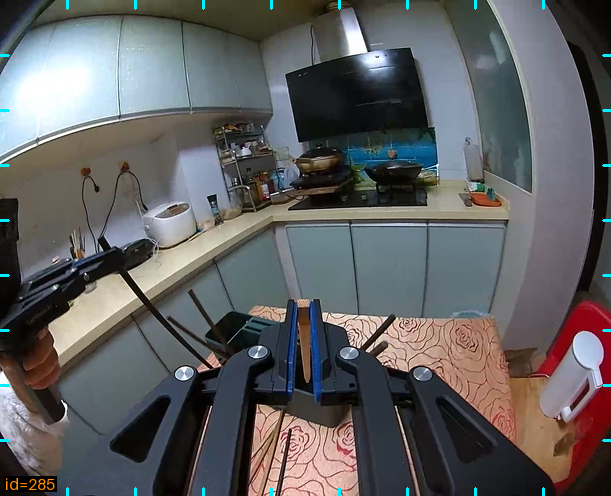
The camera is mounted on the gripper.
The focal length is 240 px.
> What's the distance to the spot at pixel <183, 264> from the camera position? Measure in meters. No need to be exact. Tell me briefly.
Roughly 0.82 meters.
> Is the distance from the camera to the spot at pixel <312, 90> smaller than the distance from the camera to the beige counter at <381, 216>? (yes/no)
No
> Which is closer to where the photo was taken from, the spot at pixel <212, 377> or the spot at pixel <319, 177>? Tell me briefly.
That would be the spot at pixel <212, 377>.
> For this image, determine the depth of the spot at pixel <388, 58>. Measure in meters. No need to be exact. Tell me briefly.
The spot at pixel <388, 58> sits about 0.96 meters away.
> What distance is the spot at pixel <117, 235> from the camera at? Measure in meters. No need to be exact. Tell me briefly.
Depth: 1.05 meters.
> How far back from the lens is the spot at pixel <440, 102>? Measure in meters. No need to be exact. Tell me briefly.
Roughly 1.04 meters.
